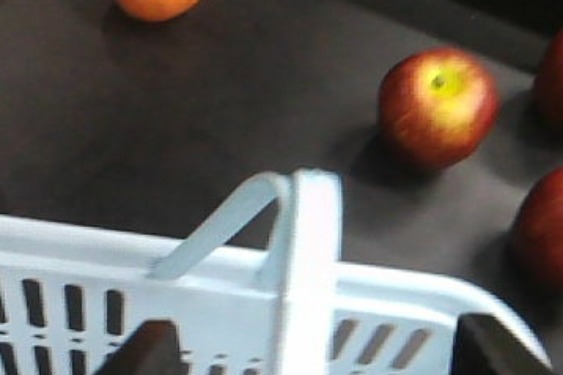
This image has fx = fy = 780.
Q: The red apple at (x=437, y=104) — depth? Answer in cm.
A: 49.2
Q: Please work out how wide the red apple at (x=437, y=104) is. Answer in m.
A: 0.078
